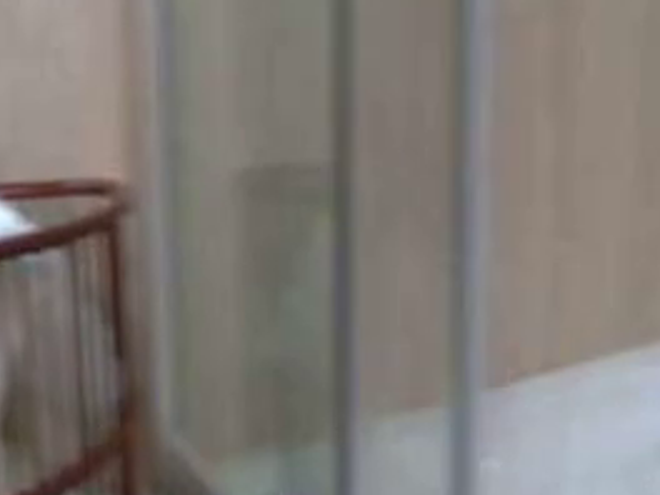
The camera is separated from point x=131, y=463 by 73.4 cm.
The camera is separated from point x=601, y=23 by 106.9 cm.
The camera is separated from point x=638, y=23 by 109.8 cm.
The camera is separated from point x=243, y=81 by 64.9 cm.
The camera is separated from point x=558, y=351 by 110.8 cm.
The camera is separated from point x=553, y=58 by 104.3 cm.
